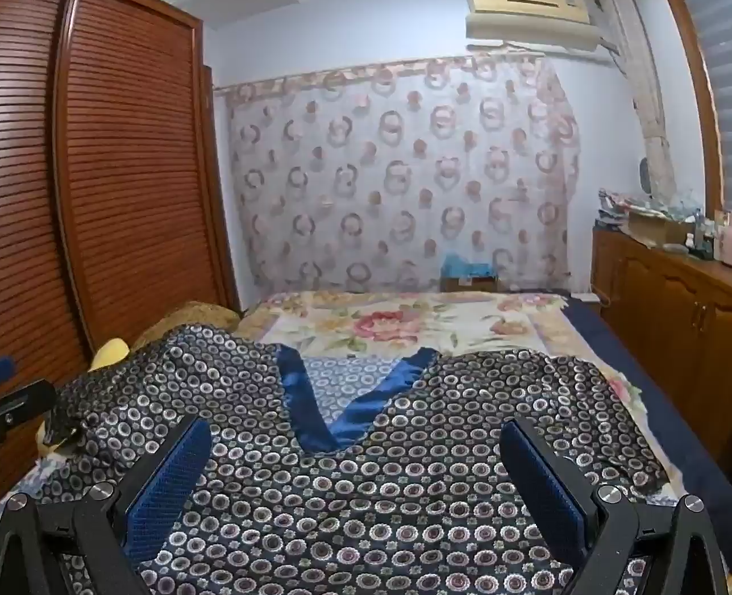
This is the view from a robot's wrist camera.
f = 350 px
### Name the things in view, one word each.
Garment, bed, bedspread, curtain, wardrobe, cabinet, box, wall, gripper

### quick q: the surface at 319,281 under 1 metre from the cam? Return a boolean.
false

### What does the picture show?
A dark patterned garment with a blue V-shaped neckline is spread on a bed between two gripper fingers in a bedroom with wooden cabinets and a patterned curtain.

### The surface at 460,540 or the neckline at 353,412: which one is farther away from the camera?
the neckline at 353,412

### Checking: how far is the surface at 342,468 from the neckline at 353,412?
0.08 metres

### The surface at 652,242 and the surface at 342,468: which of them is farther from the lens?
the surface at 652,242

